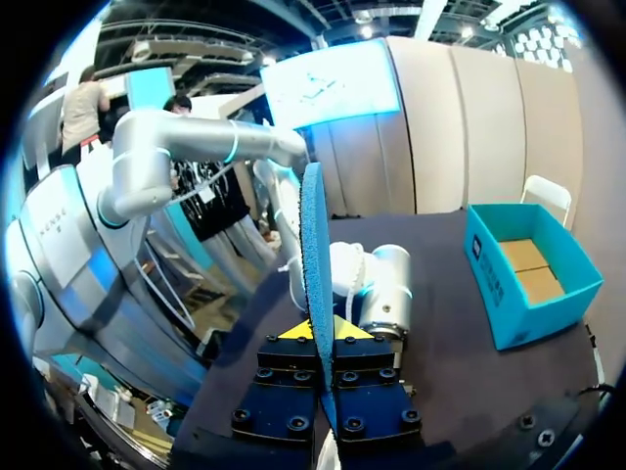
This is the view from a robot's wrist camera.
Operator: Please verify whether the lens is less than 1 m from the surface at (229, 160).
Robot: Yep.
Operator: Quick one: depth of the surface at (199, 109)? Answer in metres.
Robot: About 2.08 m.
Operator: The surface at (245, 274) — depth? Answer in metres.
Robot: About 1.37 m.
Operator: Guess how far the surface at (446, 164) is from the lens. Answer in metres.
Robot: About 1.61 m.
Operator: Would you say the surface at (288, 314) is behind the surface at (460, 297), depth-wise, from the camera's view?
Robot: Yep.
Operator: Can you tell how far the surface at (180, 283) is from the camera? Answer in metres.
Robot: About 1.82 m.
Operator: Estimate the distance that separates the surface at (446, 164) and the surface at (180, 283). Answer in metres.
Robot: About 2.99 m.
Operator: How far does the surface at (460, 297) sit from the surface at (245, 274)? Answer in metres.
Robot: About 1.32 m.
